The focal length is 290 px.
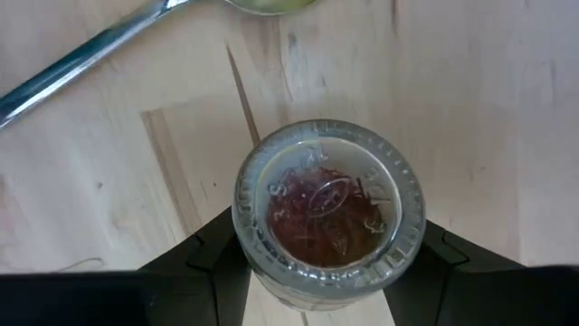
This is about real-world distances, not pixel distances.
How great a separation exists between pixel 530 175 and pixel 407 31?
0.205 feet

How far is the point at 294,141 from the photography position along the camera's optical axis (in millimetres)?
72

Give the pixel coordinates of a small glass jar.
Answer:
[327,213]

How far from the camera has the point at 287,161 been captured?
72 mm

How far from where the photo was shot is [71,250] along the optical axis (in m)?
0.155

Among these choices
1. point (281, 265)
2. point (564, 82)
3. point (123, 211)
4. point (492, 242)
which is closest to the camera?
point (281, 265)

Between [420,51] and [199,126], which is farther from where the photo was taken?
[199,126]

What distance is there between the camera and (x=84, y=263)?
15.6cm

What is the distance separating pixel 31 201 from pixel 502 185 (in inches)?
8.30

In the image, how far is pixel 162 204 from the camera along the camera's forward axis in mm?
133

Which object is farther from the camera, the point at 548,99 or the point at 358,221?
the point at 548,99

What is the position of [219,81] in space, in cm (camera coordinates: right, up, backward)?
(-2.5, 2.9, -10.8)

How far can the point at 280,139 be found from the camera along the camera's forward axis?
0.072 metres

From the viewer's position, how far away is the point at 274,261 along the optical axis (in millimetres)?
64

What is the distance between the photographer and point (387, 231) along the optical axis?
0.067 metres

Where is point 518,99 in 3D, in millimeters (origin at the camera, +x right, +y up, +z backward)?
(71, 19, -90)

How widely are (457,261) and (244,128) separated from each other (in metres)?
0.080

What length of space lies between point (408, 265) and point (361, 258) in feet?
0.035
